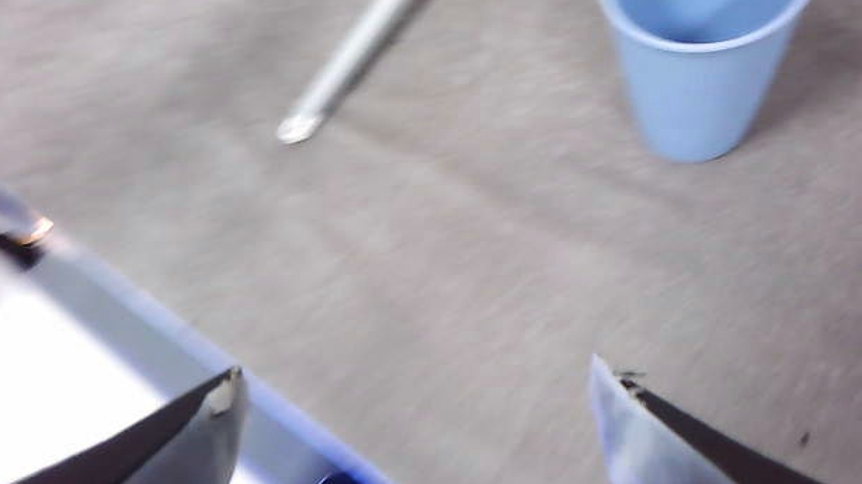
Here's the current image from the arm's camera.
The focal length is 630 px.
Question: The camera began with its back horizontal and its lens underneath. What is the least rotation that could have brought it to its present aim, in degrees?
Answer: 29°

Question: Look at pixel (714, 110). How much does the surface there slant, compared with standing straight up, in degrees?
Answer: 5°

